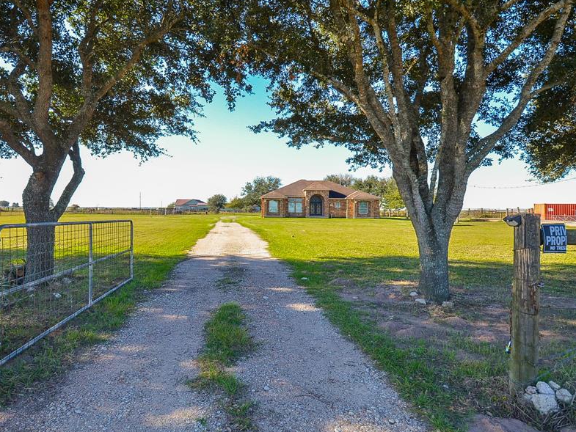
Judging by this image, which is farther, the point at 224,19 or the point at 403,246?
the point at 403,246

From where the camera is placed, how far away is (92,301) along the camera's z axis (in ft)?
17.4

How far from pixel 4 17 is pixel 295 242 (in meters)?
13.4

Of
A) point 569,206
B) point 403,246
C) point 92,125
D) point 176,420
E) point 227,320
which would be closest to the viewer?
point 176,420

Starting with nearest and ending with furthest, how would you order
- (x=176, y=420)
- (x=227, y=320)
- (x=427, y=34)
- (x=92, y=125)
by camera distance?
(x=176, y=420), (x=227, y=320), (x=427, y=34), (x=92, y=125)

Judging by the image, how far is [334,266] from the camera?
9.95 meters

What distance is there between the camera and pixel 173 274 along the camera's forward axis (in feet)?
26.8

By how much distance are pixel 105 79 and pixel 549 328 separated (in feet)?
37.3

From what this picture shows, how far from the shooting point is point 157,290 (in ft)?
21.5

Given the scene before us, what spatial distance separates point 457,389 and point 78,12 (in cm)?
1017

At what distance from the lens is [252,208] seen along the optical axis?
243 ft

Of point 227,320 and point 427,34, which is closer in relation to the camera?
point 227,320

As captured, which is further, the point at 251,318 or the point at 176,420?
the point at 251,318

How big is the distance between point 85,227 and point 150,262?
4.02 meters

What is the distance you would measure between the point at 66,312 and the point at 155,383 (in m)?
2.95

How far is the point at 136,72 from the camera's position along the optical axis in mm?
8513

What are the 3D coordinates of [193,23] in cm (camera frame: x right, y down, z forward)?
(-221, -444, 699)

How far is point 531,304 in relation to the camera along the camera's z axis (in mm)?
3171

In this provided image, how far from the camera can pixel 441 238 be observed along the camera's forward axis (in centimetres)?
625

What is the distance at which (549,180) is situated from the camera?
498 inches

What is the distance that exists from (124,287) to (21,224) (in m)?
3.16

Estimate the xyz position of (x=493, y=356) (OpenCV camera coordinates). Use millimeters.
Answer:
(2336, 1622, 3944)

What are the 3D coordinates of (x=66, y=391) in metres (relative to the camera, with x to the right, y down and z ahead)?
(-2.12, 1.67, 2.84)
